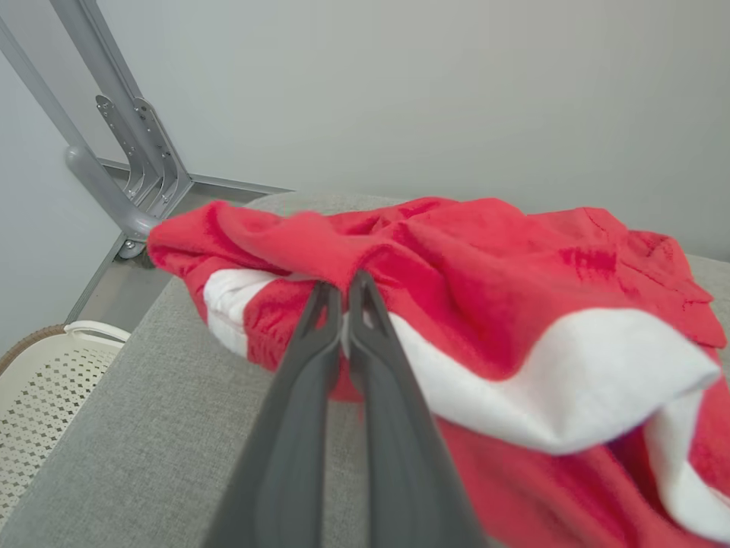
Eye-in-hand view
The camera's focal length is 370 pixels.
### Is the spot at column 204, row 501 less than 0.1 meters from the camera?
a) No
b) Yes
a

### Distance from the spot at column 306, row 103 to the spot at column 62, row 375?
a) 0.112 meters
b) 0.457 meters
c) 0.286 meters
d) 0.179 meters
b

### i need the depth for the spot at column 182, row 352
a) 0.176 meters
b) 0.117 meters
a

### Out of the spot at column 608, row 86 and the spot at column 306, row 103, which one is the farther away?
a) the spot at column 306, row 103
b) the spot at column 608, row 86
a

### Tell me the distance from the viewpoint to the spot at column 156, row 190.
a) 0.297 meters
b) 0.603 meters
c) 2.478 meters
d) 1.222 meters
b

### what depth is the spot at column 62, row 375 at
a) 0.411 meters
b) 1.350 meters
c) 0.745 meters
a

